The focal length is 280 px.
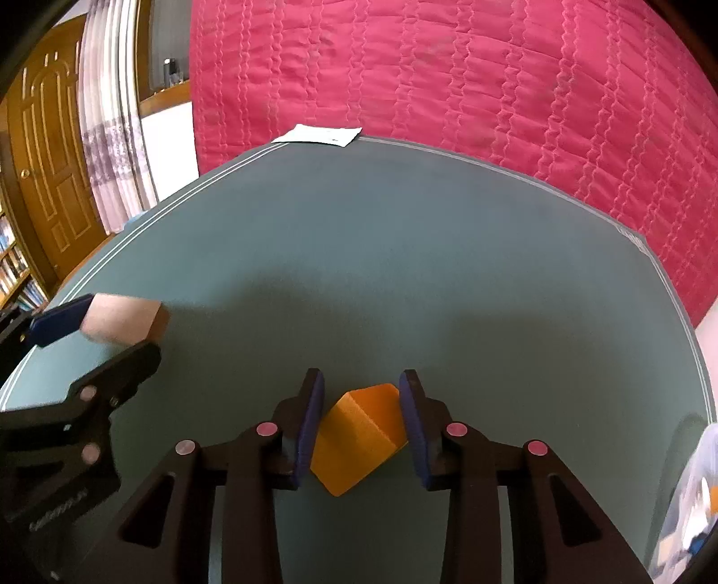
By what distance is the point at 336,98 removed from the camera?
45.7cm

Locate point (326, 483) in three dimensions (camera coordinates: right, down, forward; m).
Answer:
(-0.014, 0.076, 0.098)

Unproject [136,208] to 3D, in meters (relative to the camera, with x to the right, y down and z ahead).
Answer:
(-1.557, -0.661, 1.369)

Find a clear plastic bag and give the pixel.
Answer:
(691,494)

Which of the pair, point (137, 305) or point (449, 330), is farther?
point (449, 330)

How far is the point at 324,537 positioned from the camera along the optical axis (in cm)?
8.3

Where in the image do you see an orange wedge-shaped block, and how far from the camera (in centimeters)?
[359, 431], 9.3 centimeters

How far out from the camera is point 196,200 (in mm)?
274

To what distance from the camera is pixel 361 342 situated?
0.502 ft

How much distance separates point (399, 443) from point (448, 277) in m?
0.135

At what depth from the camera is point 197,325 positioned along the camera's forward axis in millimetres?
154

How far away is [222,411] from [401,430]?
0.287 ft

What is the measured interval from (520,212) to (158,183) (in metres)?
1.929

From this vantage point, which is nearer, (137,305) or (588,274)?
(137,305)

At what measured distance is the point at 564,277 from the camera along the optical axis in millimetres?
206

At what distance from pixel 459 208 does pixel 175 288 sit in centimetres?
28.0

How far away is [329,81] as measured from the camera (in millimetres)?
435

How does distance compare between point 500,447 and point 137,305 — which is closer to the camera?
point 500,447
